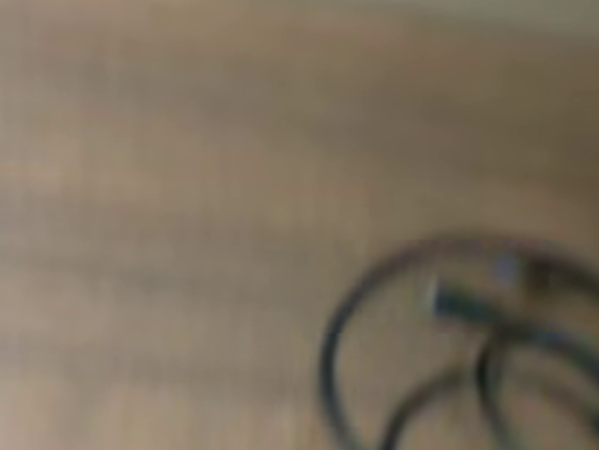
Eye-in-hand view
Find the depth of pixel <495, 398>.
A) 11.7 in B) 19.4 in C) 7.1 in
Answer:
B
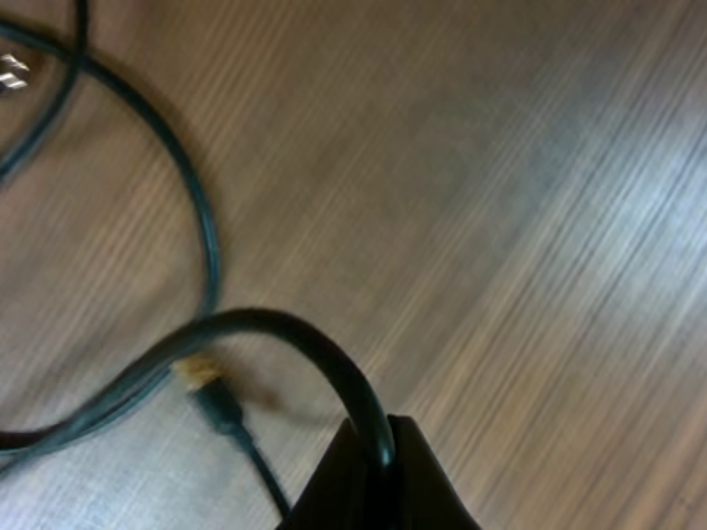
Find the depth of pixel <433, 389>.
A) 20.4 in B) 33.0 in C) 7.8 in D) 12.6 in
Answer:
C
